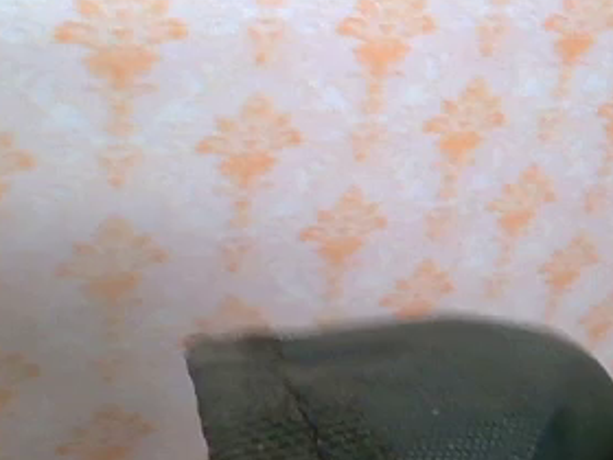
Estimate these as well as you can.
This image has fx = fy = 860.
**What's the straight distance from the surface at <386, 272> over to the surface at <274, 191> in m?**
0.114

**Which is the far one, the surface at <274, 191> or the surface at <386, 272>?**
surface at <386, 272>

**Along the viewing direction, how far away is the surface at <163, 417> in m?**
0.514

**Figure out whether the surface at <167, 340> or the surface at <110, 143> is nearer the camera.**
surface at <110, 143>

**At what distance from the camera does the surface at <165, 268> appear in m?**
0.459

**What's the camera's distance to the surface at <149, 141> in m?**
0.416

